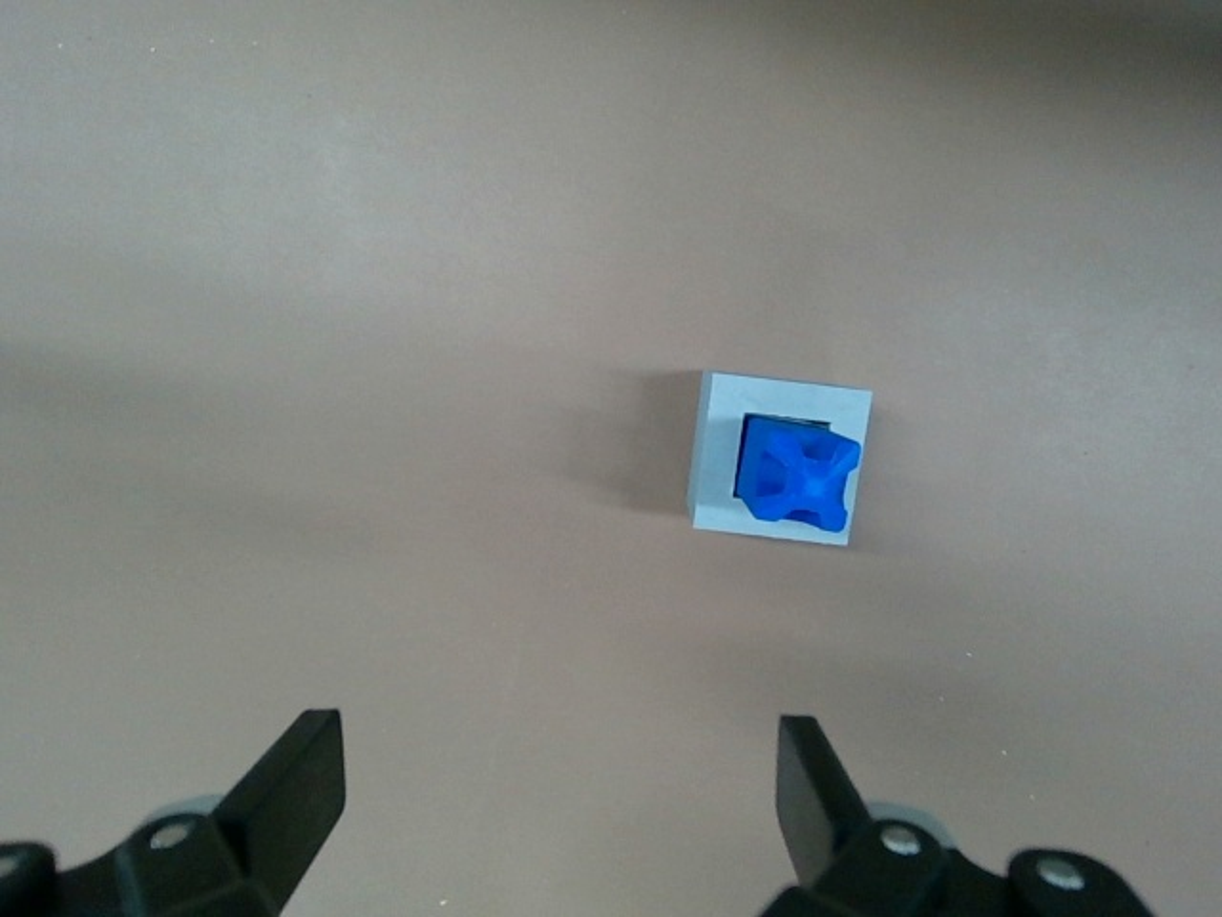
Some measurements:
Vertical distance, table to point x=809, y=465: 15.1 centimetres.
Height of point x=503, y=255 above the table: 0.0 centimetres.
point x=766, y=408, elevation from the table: 7.9 centimetres.
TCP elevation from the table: 34.6 centimetres.
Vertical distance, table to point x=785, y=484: 14.9 centimetres.
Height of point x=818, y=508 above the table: 15.2 centimetres.
